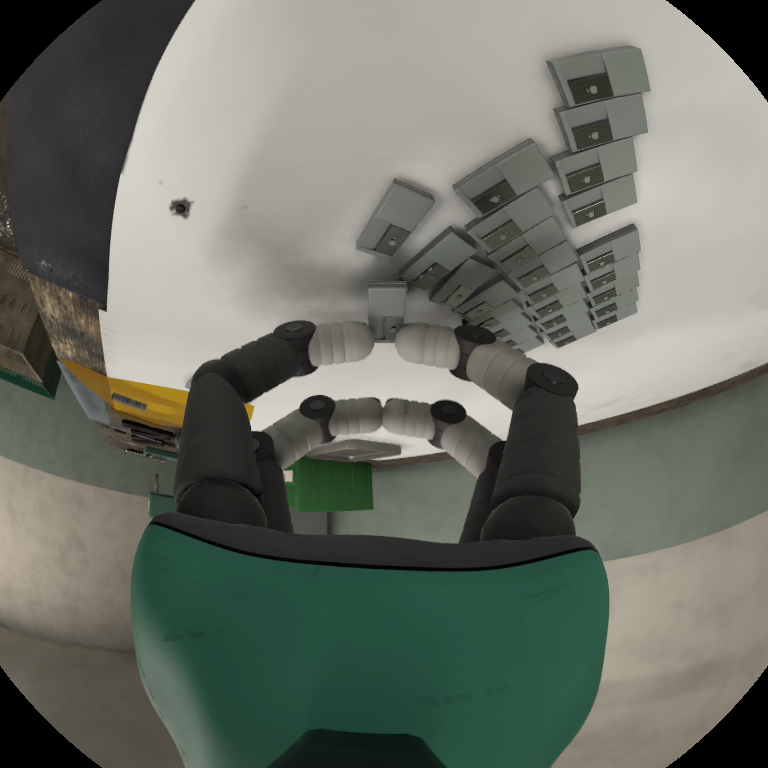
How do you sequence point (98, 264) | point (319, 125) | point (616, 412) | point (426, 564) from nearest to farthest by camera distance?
point (426, 564)
point (319, 125)
point (98, 264)
point (616, 412)

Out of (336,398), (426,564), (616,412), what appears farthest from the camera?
(616,412)

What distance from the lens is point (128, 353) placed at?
0.497 ft

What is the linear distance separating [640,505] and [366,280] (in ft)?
2.287

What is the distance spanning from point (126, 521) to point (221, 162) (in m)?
2.860

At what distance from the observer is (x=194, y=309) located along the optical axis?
0.119 metres

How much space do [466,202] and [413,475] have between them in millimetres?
806

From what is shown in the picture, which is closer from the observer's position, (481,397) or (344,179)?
(344,179)

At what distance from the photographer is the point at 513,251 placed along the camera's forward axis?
3.56 inches

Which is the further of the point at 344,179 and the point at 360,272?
the point at 360,272

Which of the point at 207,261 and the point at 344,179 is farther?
the point at 207,261

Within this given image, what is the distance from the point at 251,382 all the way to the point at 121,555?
289.7 centimetres

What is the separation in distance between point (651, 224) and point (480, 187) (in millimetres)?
78

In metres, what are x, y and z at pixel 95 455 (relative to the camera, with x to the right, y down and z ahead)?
(-2.398, 0.594, 1.468)

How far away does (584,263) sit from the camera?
89 millimetres

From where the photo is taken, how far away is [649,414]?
40.6 cm

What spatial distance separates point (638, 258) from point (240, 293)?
0.577 feet

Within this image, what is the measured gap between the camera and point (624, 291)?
100mm

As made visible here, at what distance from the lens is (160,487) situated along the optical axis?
1.885 meters

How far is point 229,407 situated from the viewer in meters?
0.064

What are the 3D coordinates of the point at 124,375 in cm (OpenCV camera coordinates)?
(-23.6, -0.8, 18.6)

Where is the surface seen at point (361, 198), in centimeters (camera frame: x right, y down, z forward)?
(-0.7, -5.7, 7.5)

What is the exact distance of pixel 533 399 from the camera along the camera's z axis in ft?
0.226
